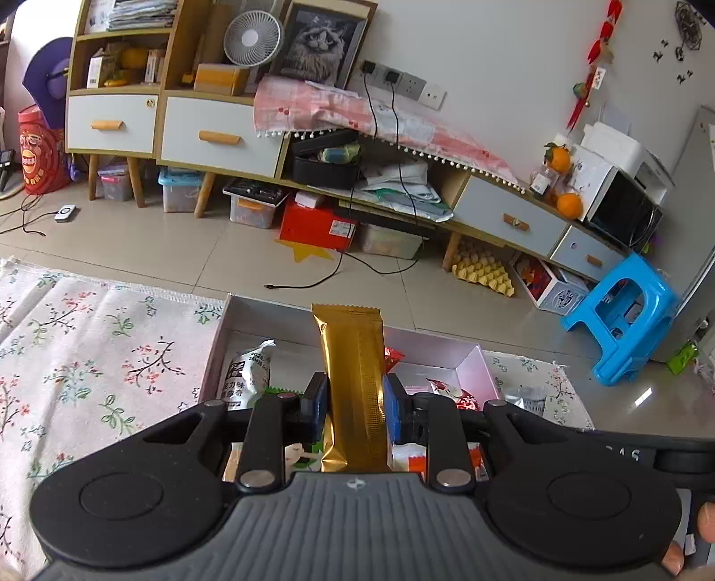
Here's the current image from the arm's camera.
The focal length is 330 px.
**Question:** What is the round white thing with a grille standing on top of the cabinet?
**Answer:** A small electric fan

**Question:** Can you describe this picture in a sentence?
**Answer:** A black gripper holds a long gold packet over an open box of snacks on a flowery tablecloth, with a long cabinet and a tiled floor behind it.

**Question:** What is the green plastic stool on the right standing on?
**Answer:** The plastic stool is blue, not green, and it stands on the tiled floor.

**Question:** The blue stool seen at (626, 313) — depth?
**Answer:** 1220 mm

